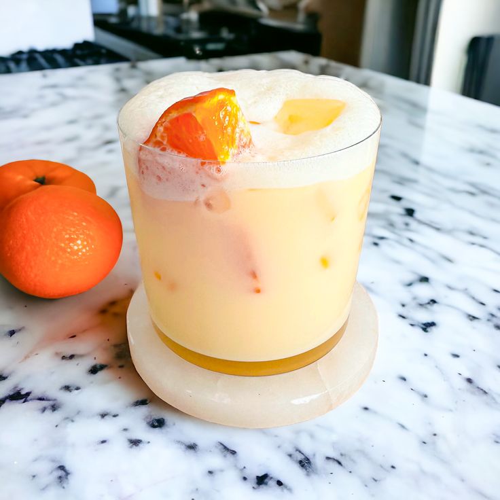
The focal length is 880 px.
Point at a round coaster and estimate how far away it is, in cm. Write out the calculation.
Location: (255, 391)
Endpoints: (141, 375), (367, 373)
Size in the image = √((367 − 141)² + (375 − 373)²) = 226 px
True size ≈ 8.5 cm
Depth = focal length × true size ÷ size in the image = 880 × 8.5 ÷ 226 = 33.1 cm
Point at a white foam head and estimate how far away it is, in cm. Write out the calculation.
Location: (267, 140)
Endpoints: (122, 134), (377, 128)
Size in the image = √((377 − 122)² + (134 − 128)²) = 255 px
True size ≈ 8.8 cm
Depth = focal length × true size ÷ size in the image = 880 × 8.8 ÷ 255 = 30.4 cm
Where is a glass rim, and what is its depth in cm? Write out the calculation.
Location: (251, 163)
Endpoints: (124, 138), (379, 128)
Size in the image = √((379 − 124)² + (138 − 128)²) = 255 px
True size ≈ 8.7 cm
Depth = focal length × true size ÷ size in the image = 880 × 8.7 ÷ 255 = 30.0 cm
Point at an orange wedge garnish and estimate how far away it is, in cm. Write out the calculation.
Location: (203, 126)
Endpoints: (150, 134), (246, 122)
Size in the image = √((246 − 150)² + (134 − 122)²) = 97 px
True size ≈ 3.2 cm
Depth = focal length × true size ÷ size in the image = 880 × 3.2 ÷ 97 = 29.0 cm
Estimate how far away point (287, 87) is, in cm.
33.3
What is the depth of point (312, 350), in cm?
33.6
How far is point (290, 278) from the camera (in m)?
0.308
